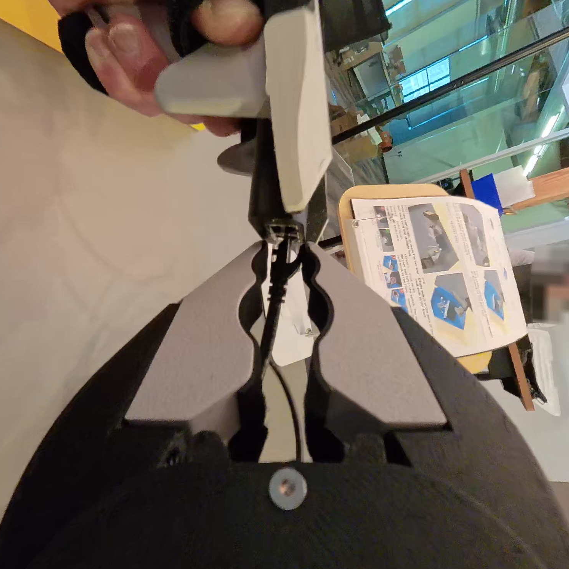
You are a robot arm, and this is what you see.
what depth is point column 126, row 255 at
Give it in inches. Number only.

13.0

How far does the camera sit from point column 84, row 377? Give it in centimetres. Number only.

27.3

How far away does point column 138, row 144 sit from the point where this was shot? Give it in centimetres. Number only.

37.5

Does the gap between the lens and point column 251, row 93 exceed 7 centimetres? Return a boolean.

True

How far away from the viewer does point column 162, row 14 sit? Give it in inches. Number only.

5.4

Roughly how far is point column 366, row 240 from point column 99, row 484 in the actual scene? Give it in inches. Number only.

19.5

